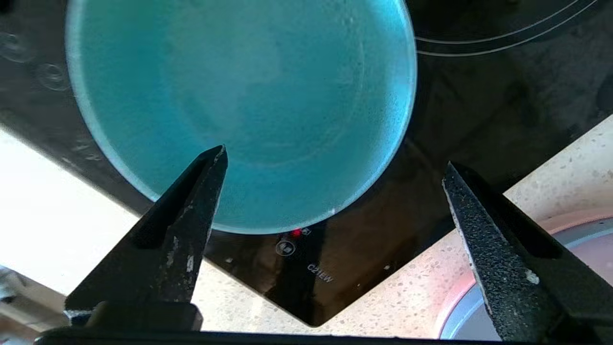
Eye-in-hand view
camera range to the teal bowl at [240, 105]:
15 cm.
point [241, 180] z-depth:
16 cm.
the black hob at [478, 119] depth (from camera):
17 cm.
point [325, 48] depth estimate:
15 cm.
the teal bowl at [240, 105] distance from the black hob at [478, 119]:
13 cm.
